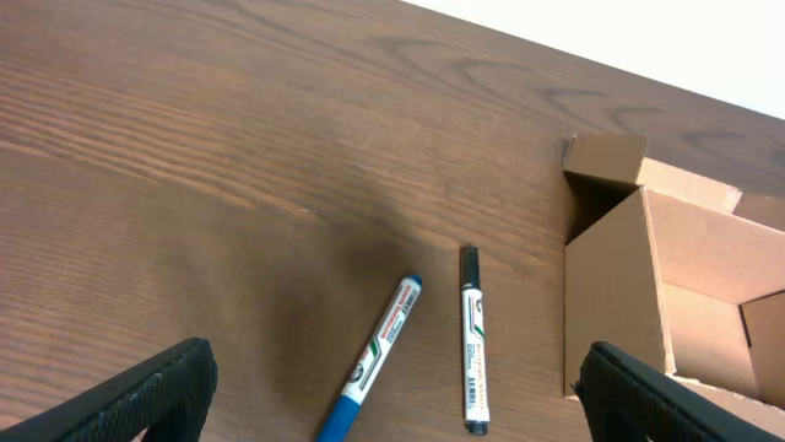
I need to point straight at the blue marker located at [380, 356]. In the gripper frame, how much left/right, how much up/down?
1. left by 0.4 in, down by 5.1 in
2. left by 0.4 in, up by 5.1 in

1.

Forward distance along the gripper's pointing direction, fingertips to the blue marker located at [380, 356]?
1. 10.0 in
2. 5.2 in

2.

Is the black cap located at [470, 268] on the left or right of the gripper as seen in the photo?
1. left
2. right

2.

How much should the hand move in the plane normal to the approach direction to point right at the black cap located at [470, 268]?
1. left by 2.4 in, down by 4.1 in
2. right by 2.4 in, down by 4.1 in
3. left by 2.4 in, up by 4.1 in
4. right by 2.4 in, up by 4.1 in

2.

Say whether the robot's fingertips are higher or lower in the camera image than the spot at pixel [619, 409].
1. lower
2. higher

2.

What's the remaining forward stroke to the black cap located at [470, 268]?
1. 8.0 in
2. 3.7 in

1.

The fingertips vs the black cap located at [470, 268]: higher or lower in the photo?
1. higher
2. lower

2.

